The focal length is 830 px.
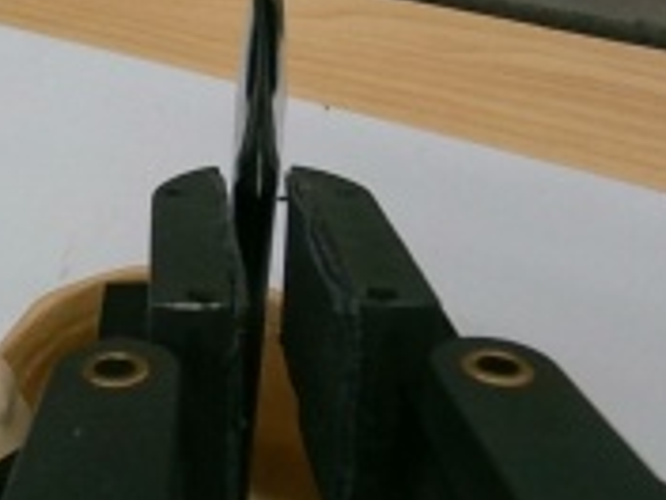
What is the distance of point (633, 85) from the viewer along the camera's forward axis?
332 mm

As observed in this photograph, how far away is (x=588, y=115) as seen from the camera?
0.32 m

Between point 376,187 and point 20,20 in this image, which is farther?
point 20,20

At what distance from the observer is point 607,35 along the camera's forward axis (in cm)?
131.7

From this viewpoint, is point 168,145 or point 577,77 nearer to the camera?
point 168,145

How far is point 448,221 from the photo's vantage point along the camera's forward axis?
0.26m

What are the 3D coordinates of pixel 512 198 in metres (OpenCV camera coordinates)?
(0.054, -0.016, 0.267)

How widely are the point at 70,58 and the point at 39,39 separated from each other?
1.9cm

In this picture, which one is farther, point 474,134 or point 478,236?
point 474,134

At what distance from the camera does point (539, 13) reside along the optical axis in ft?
4.42

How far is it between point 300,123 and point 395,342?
214 millimetres

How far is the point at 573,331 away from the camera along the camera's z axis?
239 mm

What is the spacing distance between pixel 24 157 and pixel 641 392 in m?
0.20

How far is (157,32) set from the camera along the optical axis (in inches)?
13.50

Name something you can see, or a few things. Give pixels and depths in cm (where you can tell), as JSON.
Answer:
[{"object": "pot", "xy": [73, 320], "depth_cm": 13.6}, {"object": "stick", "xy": [255, 77]}]

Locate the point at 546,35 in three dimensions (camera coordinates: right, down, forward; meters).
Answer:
(0.085, -0.088, 0.350)

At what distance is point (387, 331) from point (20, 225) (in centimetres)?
20.3

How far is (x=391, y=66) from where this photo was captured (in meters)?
0.33
